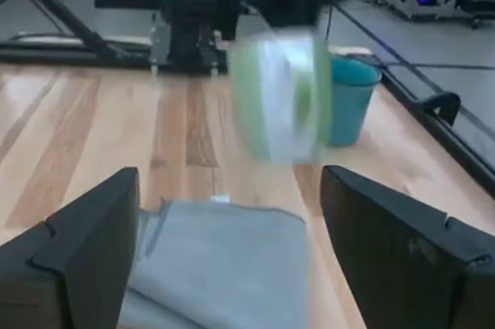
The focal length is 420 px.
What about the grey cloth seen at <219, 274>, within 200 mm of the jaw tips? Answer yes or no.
No

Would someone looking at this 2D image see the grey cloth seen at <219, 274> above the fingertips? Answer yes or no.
No

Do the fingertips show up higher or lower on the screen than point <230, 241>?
Higher

